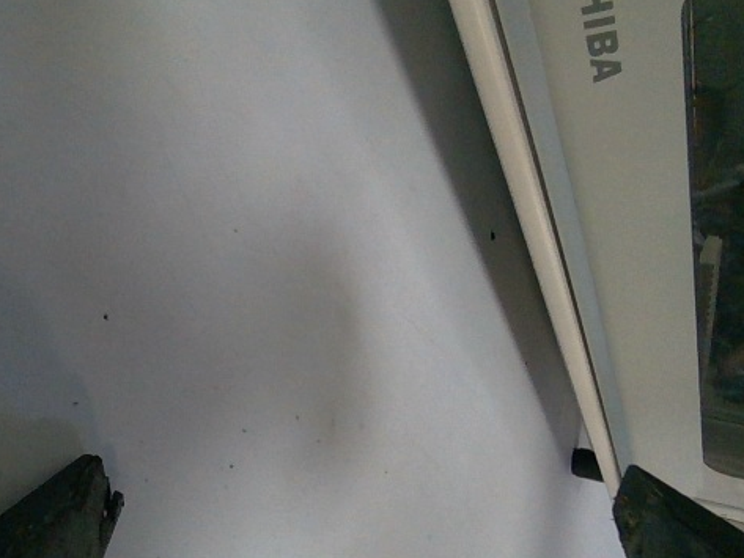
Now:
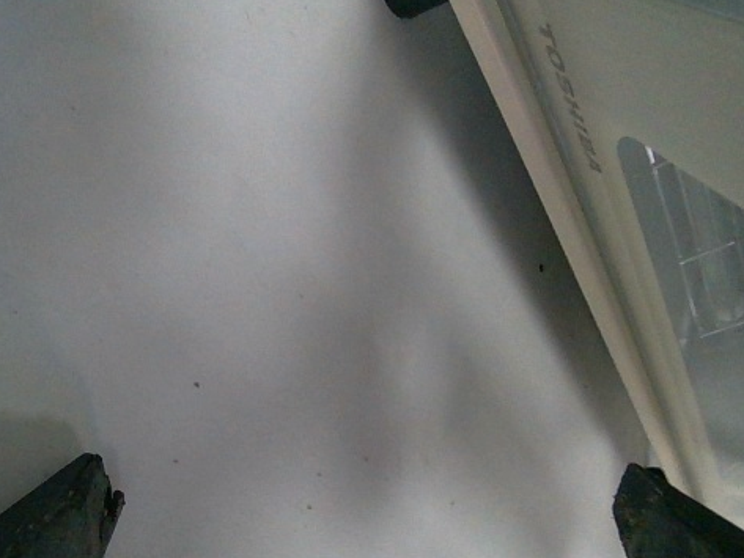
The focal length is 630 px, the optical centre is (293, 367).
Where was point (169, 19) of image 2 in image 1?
out of view
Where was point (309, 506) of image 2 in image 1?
[234, 469]
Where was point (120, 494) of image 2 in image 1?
on the gripper
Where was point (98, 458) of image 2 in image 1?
on the gripper
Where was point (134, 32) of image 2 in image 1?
out of view
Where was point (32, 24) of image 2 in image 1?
out of view
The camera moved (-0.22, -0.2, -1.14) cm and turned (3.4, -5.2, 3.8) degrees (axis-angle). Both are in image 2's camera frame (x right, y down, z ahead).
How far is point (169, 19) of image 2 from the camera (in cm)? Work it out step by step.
Same point in image 1: out of view, so can't triangulate
Depth by eye ≈ 11.3 cm
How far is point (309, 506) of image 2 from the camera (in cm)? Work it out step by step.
Same point in image 1: (234, 469)
Lens distortion: small
With the camera's turn undone = (234, 469) rotated by (-3.4, 5.2, -3.8) degrees = (299, 509)
Parallax in x = 299 - 309 = -10 px
Pixels from centre = 299 - 293 = 6 px
Depth = (focal length · move right - pixels from centre · move ahead) / parallax = (630 · (-0.22) - 6 · (-1.14)) / (-10) = (-138.6 - (-6.84)) / (-10) = -131.76 / (-10) = 13.2 cm
